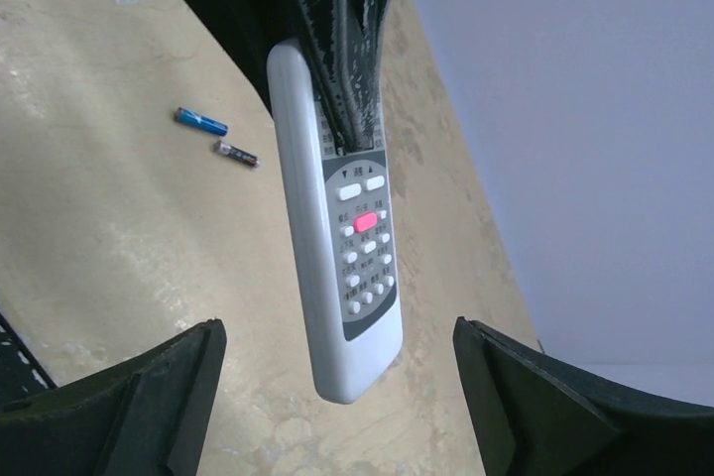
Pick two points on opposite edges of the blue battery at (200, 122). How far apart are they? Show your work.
Physical size ~ 4.2 cm
Endpoints: (176, 113), (226, 132)
Size in the image = sqrt((226 - 176)**2 + (132 - 113)**2) = 53 px
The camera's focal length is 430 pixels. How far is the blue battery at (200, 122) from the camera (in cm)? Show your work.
Distance from the camera = focal length * physical size / size in the image = 430 * 4.2 / 53 = 34.1 cm
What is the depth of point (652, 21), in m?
0.593
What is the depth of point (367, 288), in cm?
16.6
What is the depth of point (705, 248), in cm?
68.6
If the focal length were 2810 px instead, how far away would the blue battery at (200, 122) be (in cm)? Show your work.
Distance from the camera = focal length * physical size / size in the image = 2810 * 4.2 / 53 = 222.7 cm
